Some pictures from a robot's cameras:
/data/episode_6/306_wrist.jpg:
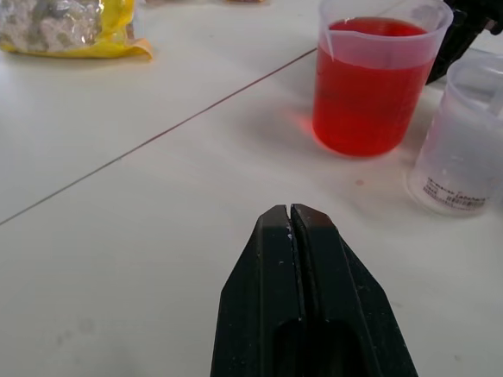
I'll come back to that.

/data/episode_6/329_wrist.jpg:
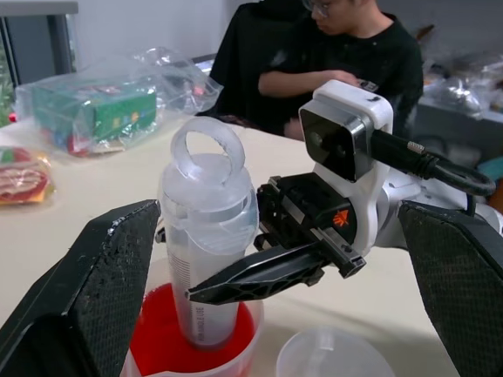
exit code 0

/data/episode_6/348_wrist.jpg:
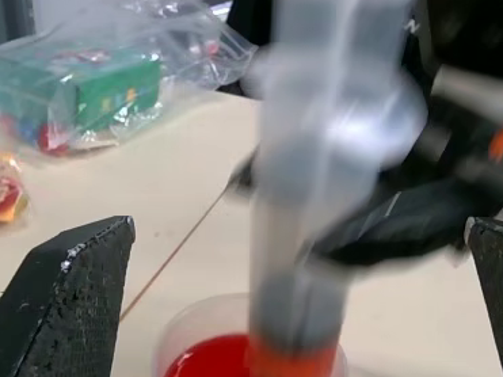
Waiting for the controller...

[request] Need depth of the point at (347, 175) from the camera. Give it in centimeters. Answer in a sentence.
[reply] I'd estimate 14.5 cm.
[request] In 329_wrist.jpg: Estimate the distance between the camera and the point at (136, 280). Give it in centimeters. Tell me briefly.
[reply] Around 8.2 cm.
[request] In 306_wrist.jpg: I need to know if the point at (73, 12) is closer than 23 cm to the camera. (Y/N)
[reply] N
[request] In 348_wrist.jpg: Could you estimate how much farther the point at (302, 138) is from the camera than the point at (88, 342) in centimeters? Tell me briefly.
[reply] About 6.3 cm further away.
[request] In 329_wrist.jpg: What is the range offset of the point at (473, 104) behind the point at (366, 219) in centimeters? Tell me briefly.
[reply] About 110.3 cm.
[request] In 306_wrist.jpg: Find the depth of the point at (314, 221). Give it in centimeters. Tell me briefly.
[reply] Maybe 7.9 cm.
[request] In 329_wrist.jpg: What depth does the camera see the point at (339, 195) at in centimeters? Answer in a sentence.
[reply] The camera is 21.4 cm from the point at (339, 195).
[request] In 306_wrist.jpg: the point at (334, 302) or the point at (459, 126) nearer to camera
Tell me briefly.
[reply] The point at (334, 302), by the look of it.
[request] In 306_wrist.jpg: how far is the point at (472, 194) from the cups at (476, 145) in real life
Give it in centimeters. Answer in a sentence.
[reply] That's roughly 4.3 cm.
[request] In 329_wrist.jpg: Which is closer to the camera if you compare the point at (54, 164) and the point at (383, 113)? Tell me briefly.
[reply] The point at (383, 113), it seems.
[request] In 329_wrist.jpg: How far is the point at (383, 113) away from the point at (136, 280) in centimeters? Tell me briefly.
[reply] approx 15.1 cm
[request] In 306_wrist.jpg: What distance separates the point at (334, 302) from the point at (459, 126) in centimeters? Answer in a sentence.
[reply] They're about 19.5 cm apart.
